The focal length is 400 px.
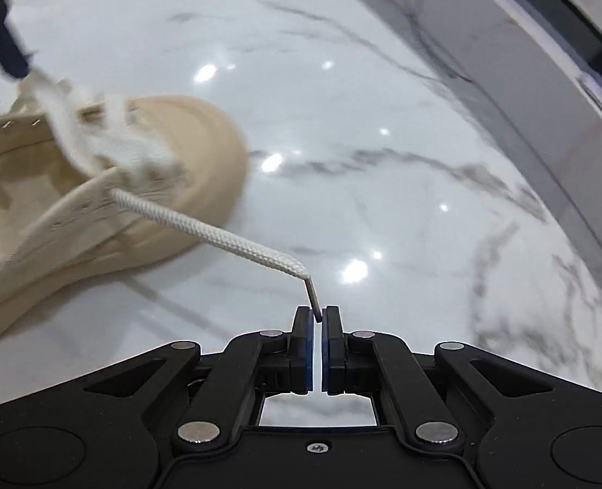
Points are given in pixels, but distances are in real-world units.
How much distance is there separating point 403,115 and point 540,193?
1.041 m

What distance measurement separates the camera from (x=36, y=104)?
0.515 ft

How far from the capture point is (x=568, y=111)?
1115 mm

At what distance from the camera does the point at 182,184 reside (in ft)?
0.680

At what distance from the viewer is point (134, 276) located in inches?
9.22

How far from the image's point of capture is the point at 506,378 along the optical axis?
2.97 inches

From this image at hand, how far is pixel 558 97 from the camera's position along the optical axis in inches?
44.15

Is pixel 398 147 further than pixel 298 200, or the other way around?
pixel 398 147

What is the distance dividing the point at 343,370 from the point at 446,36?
1.570 meters

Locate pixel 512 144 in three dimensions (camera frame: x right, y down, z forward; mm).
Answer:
(733, -340, 1242)

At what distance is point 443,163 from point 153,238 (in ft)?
0.980

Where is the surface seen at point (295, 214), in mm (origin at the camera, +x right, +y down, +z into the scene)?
(-4, -22, 297)

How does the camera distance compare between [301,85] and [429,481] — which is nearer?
[429,481]

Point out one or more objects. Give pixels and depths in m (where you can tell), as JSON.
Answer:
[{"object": "sneaker", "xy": [67, 200], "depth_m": 0.146}, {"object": "shoelace", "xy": [212, 236]}]

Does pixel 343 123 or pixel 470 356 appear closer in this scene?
pixel 470 356

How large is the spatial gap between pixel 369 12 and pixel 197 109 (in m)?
0.382

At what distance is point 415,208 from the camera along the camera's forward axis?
34.5 cm

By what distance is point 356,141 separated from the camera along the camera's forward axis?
35.4 cm
